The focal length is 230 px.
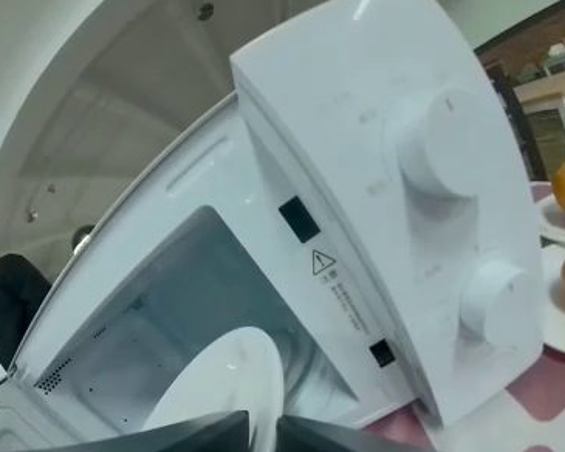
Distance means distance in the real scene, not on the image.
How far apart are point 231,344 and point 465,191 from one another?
14.2cm

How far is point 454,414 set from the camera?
0.101m

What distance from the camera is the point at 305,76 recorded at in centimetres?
7.8

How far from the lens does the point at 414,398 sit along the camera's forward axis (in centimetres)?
13.5

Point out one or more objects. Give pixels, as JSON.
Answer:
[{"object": "plate", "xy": [226, 395]}]

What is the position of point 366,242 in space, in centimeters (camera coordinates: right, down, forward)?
(3.1, 0.5, 8.5)

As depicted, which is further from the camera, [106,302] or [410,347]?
[106,302]

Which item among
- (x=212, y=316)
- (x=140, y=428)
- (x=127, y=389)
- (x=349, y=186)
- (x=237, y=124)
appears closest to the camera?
(x=349, y=186)

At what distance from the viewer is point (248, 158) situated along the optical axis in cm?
11.2

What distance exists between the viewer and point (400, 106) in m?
0.080

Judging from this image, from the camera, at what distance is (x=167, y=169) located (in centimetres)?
11.1

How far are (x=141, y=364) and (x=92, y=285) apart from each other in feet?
0.921

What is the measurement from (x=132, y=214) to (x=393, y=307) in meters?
0.136

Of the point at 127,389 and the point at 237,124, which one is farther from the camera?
the point at 127,389

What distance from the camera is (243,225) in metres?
0.116

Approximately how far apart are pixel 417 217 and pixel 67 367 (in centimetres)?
35.2

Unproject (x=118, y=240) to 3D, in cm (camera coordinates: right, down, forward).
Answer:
(-9.1, 0.4, 11.3)

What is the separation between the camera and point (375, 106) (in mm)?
79
